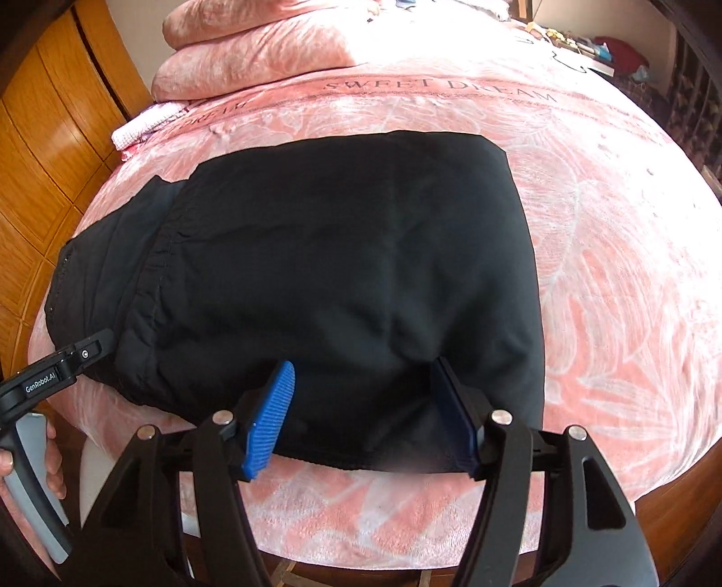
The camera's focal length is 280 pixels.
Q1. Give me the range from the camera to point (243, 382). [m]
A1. 0.121 meters

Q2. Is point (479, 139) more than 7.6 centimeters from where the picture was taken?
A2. Yes

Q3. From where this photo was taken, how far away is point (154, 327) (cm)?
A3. 13.8 centimeters

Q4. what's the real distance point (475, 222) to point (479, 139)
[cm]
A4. 8.5 centimeters

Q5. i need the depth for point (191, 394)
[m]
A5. 0.122 meters

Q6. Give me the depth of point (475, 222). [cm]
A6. 13.3 centimeters

